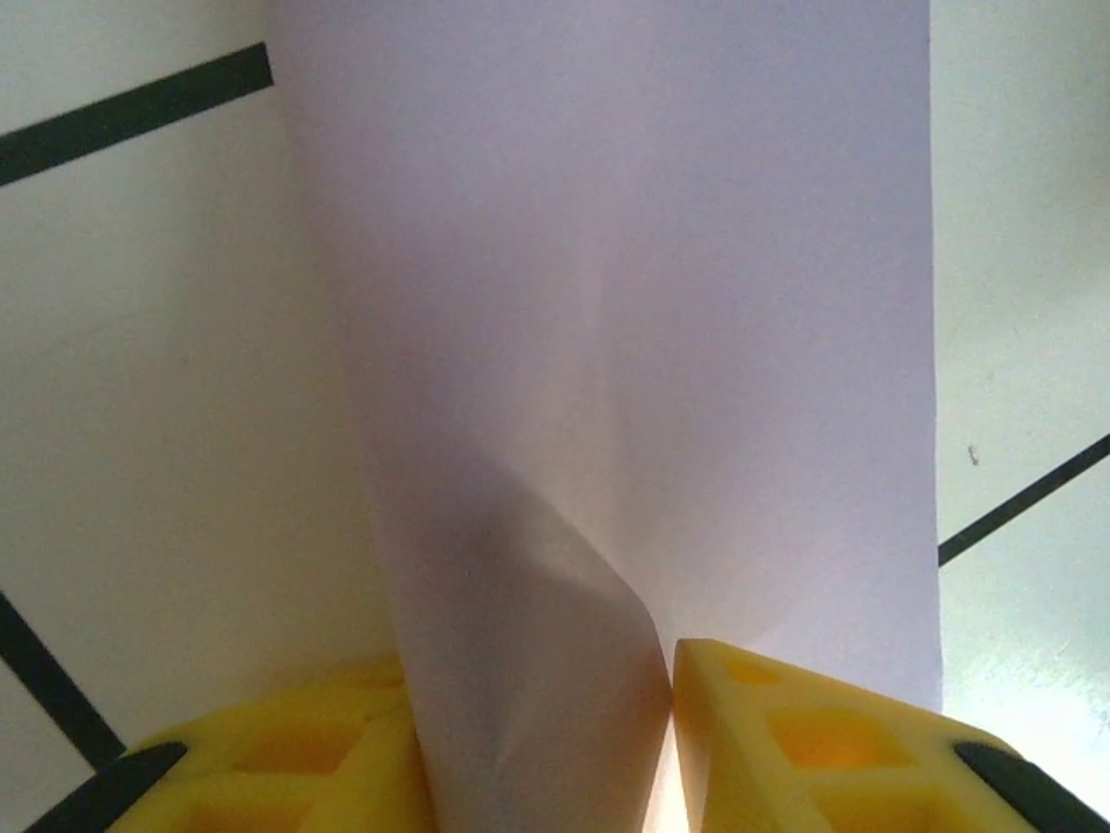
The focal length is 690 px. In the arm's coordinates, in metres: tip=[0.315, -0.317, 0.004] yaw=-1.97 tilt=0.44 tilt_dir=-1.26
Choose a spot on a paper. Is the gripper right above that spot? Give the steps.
Paper: at (621, 229)
Where the gripper would land: (562, 670)
Gap right in the picture ≈ 0.007 m
Gap up in the picture ≈ 0.058 m
Picture right, in the arm's axes = (cos(yaw), sin(yaw)) = (cos(-1.97), sin(-1.97)) = (-0.389, -0.921)
Picture up, in the arm's axes = (-sin(yaw), cos(yaw)) = (0.921, -0.389)
Move = gap right × picture right + gap up × picture up = 0.007 × (-0.389, -0.921) + 0.058 × (0.921, -0.389) = (0.051, -0.029) m
New position = tip + move = (0.315, -0.317) + (0.051, -0.029) = (0.366, -0.346) m
Length of the move = √(0.051² + (-0.029)²) = 0.059 m
Lined up (within 0.02 m)? 0.059 ≥ 0.02, so no
